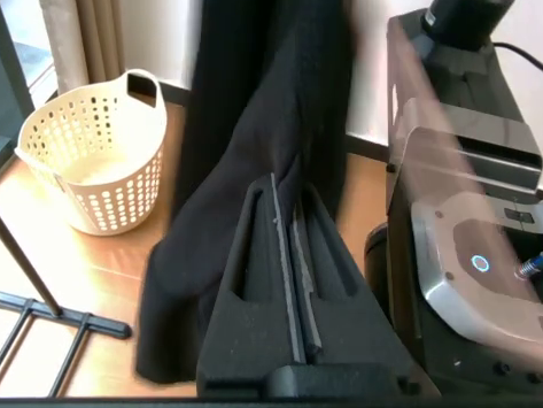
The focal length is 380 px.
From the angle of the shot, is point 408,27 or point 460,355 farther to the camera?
point 408,27

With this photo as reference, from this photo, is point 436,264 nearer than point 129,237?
Yes

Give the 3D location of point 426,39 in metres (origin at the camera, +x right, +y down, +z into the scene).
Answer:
(0.202, -0.216, 0.495)

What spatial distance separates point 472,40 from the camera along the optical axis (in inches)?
19.05

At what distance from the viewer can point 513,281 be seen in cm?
33.5

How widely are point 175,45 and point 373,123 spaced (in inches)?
32.65

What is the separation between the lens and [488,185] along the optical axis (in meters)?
0.40

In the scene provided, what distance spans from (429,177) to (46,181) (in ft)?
3.04

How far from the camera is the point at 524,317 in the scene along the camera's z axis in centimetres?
30.1

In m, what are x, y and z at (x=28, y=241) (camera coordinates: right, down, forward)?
(-0.769, 0.119, 1.128)

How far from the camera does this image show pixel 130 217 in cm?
114.6

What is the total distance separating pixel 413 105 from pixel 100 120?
1084 mm

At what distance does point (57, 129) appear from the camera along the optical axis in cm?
112.4

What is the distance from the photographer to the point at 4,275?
41.17 inches

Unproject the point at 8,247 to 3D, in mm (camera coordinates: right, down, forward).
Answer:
(-507, 84, 685)

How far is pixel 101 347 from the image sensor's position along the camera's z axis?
1.00 m

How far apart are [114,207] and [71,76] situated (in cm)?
50.4

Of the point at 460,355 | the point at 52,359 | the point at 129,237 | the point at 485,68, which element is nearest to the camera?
the point at 460,355

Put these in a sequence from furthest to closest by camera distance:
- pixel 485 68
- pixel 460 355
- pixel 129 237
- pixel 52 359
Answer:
pixel 129 237 → pixel 52 359 → pixel 485 68 → pixel 460 355

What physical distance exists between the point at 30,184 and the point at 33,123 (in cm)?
33.2

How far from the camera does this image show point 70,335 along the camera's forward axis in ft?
3.27

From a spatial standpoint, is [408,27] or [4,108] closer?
[408,27]

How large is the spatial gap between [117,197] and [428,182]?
0.86m
